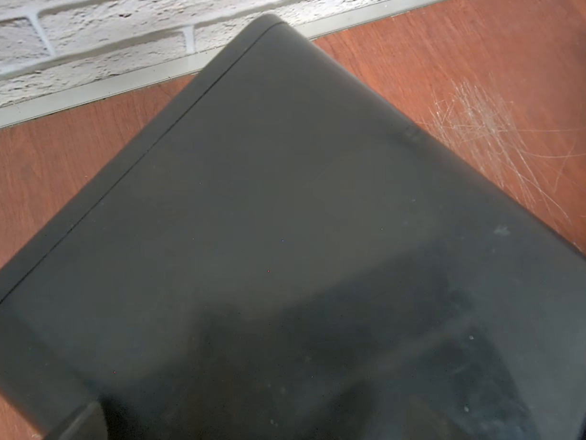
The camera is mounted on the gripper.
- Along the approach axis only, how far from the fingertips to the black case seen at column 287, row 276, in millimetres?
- 36 millimetres.
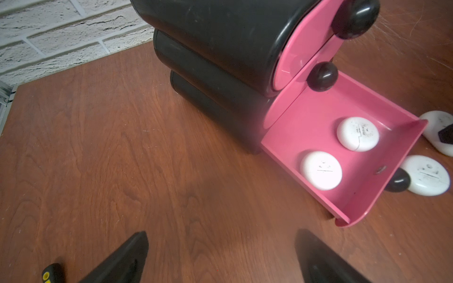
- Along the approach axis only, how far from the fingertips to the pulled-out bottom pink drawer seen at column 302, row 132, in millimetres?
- 172 millimetres.
